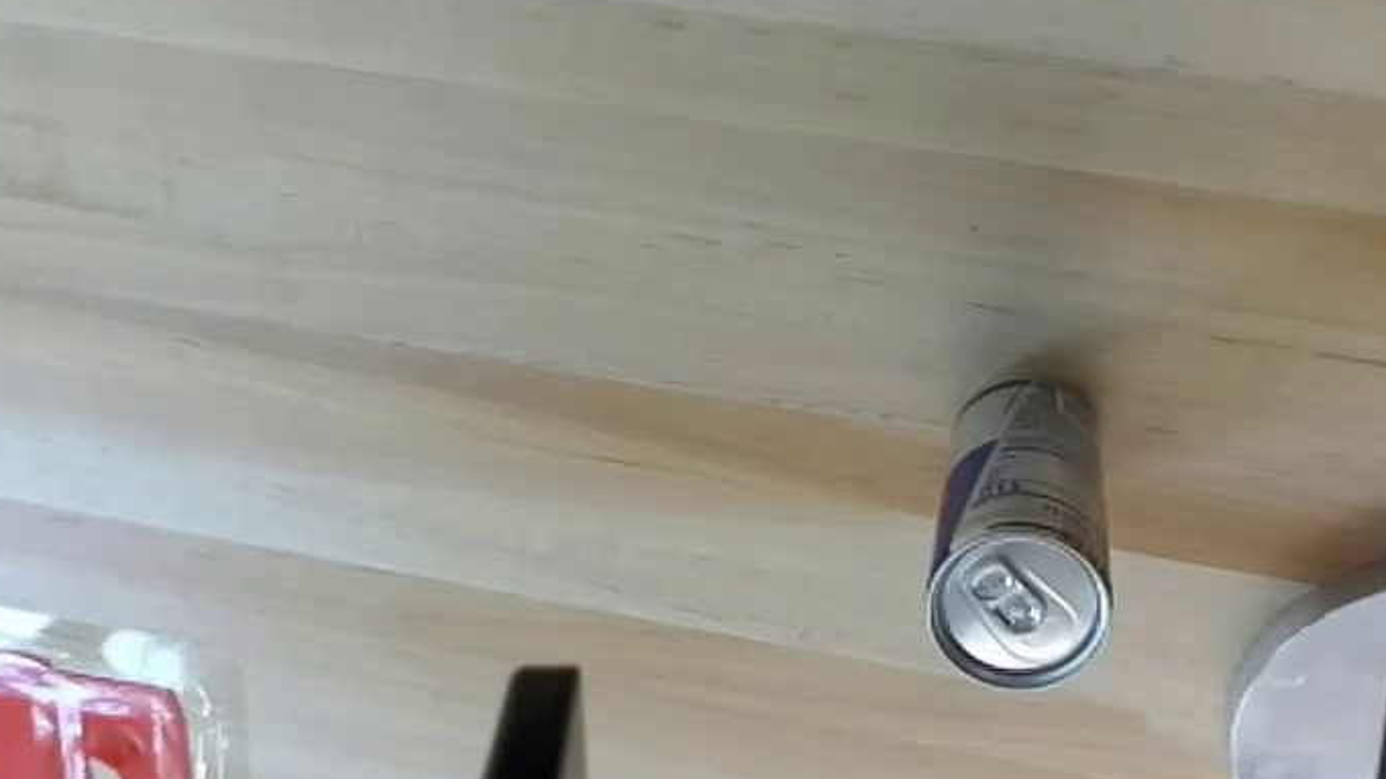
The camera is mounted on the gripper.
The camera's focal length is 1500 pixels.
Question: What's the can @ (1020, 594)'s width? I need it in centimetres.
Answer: 5.0 cm

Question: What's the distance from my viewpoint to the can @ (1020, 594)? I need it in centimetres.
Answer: 43.7 cm

